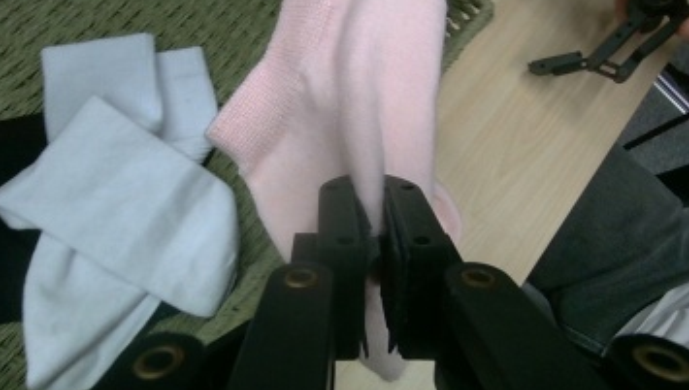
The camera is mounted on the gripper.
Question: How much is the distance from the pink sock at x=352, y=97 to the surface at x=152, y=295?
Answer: My estimate is 0.21 m.

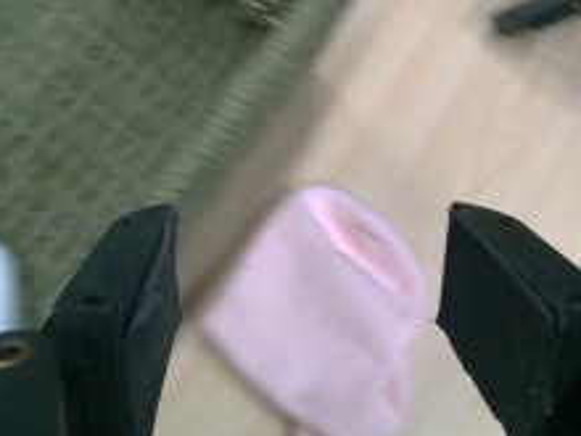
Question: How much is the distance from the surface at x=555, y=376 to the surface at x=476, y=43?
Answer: My estimate is 0.28 m.

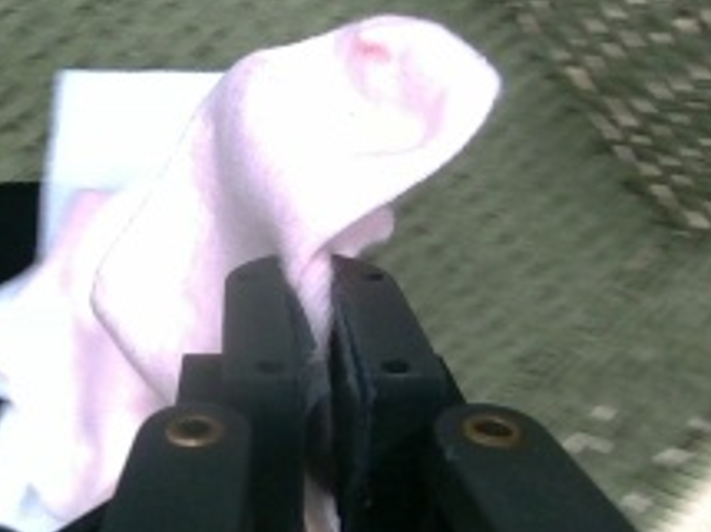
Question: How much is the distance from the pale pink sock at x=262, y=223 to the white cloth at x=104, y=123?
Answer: My estimate is 0.14 m.

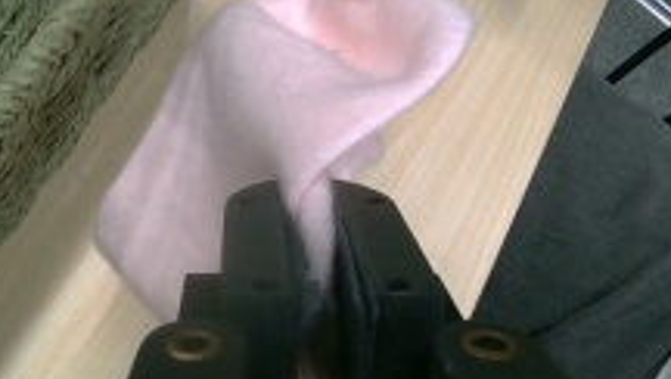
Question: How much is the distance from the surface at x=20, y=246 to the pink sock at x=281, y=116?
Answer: My estimate is 0.14 m.

